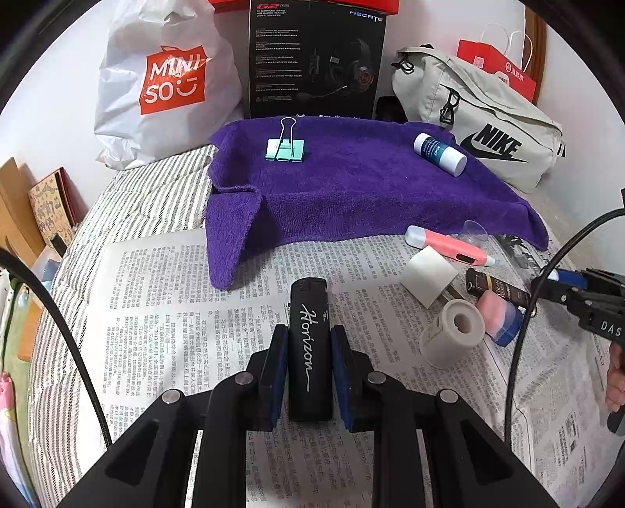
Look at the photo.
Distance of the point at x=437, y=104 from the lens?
Estimated at 277 mm.

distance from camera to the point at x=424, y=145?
It's about 275 mm away.

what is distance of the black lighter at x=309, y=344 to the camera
Maybe 112 mm.

